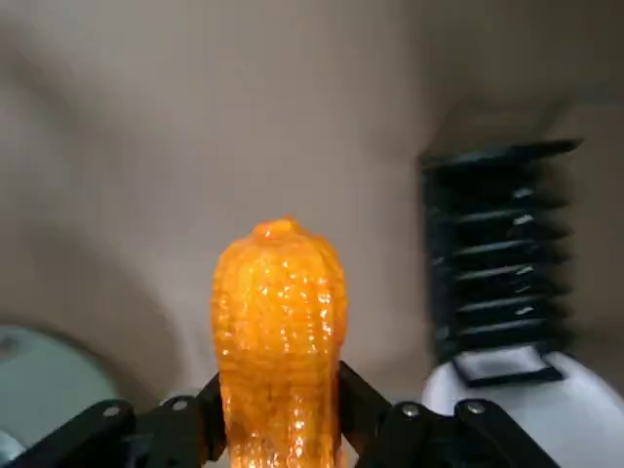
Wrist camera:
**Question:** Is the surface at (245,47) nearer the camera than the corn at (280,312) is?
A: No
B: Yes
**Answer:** A

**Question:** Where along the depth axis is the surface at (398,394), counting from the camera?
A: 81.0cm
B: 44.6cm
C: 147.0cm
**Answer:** B

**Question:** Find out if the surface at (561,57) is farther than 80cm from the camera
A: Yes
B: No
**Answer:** B

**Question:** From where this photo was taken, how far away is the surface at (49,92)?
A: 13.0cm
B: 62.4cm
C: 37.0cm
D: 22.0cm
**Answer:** C

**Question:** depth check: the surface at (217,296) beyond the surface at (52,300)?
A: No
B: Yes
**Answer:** A

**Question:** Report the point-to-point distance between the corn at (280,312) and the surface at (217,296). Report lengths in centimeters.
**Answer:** 2.0cm

